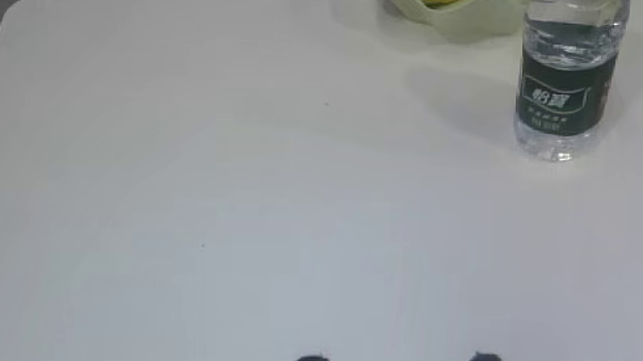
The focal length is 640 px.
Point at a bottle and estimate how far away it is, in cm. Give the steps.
Pixel: (578, 11)
Endpoints: (524, 34), (615, 57)
Size in the image = √((615 − 524)² + (57 − 34)²) = 94 px
Actual size ≈ 5.7 cm
Distance from the camera = focal length × actual size ÷ size in the image = 640 × 5.7 ÷ 94 = 38.8 cm
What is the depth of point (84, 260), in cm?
42.9
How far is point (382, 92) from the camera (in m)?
0.52
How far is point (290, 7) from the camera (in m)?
0.60
